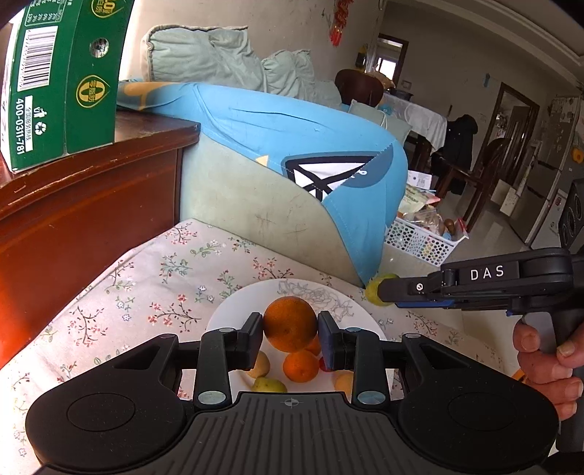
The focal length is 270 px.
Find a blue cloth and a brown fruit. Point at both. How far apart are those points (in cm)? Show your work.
Blue cloth: at (256, 124), depth ≈ 32.4 cm
Brown fruit: at (291, 329), depth ≈ 14.0 cm
Offset across the image ≈ 21.1 cm
Depth offset = 32.4 − 14.0 = 18.4 cm
Total distance = √(offset across the image² + depth offset²) = √(21.1² + 18.4²) = 28.0 cm
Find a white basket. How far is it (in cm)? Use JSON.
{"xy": [406, 236], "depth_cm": 118.1}
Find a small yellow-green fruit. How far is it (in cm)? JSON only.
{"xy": [264, 365], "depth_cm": 23.4}
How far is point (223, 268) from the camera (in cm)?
35.5
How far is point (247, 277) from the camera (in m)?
0.35
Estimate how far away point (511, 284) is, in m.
0.11
